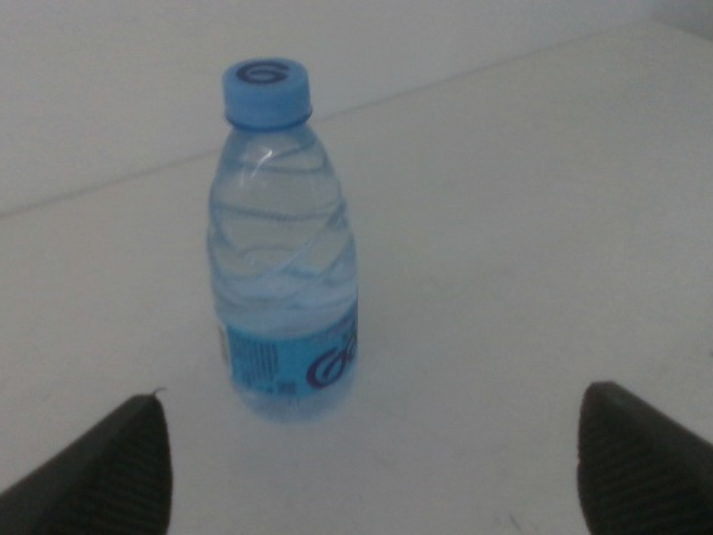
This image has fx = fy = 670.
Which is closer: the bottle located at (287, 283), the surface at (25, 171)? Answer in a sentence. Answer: In the depth comparison of the bottle located at (287, 283) and the surface at (25, 171), the closer one is the bottle located at (287, 283).
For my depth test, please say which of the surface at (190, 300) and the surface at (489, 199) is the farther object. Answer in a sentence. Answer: Between the surface at (489, 199) and the surface at (190, 300), the one that lies farther from the camera is the surface at (489, 199).
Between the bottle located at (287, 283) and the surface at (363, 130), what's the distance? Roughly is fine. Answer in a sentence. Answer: The estimated distance from the surface at (363, 130) to the bottle located at (287, 283) is 0.30 m.
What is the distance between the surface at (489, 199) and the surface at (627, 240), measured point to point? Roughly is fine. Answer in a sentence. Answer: The direct distance between the surface at (489, 199) and the surface at (627, 240) works out to 0.09 m.
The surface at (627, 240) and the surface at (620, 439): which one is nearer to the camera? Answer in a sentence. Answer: Of the surface at (620, 439) and the surface at (627, 240), the one nearer the lens is the surface at (620, 439).
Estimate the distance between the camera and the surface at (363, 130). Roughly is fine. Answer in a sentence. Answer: The camera sees the surface at (363, 130) at a depth of 0.56 m.
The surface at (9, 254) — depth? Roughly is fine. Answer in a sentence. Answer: From the viewpoint of this photo, the surface at (9, 254) is 0.44 m away.
